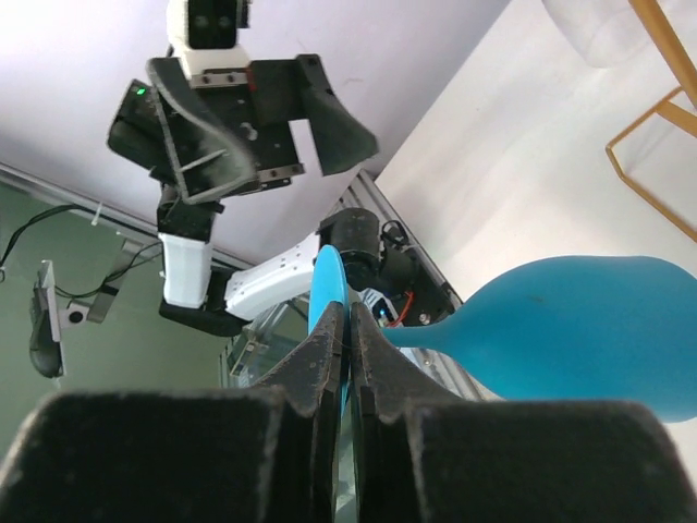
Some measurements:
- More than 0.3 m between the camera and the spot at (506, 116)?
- yes
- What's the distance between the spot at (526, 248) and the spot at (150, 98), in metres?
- That's roughly 0.399 m.
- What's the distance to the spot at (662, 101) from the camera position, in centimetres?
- It's about 36.0 cm away.
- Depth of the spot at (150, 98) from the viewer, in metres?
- Close to 0.356 m.
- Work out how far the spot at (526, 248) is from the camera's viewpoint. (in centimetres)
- 46.9 cm or so.
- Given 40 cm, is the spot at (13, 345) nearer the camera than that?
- no
